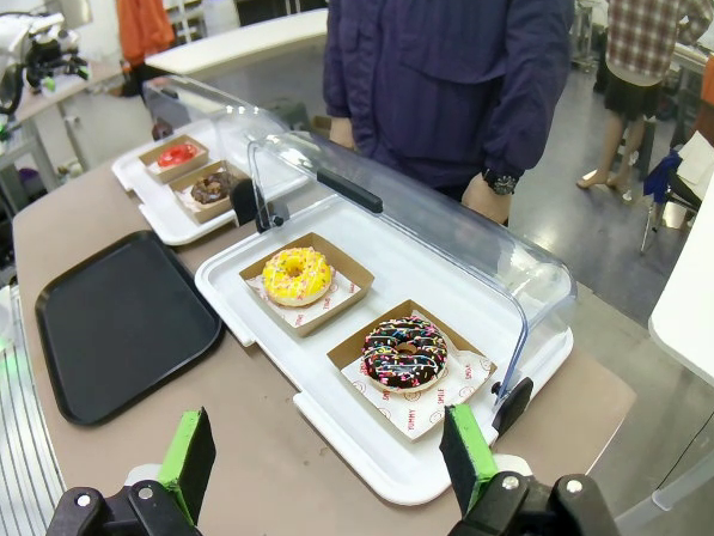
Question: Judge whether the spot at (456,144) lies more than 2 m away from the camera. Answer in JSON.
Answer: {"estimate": false}

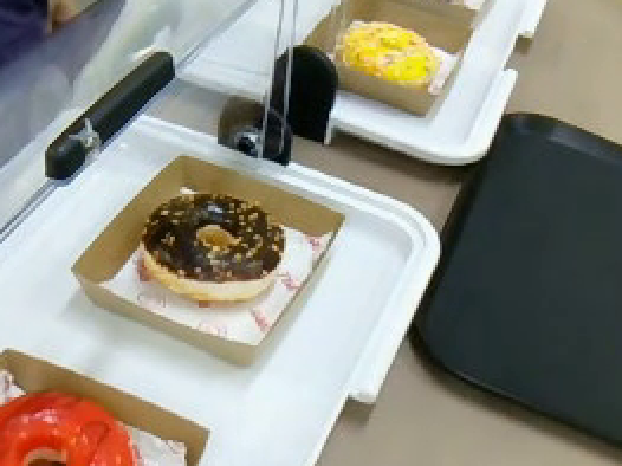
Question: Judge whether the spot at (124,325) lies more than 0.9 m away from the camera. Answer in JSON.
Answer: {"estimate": false}

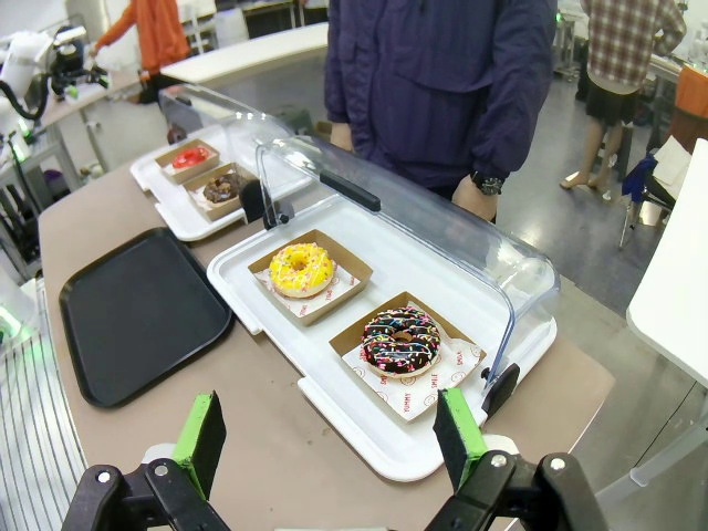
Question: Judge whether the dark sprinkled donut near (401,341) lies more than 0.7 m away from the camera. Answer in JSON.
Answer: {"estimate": false}

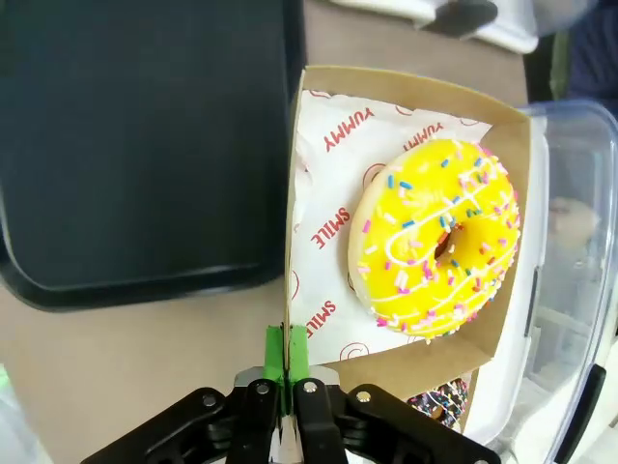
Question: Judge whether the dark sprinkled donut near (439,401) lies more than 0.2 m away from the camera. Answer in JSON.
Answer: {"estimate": true}

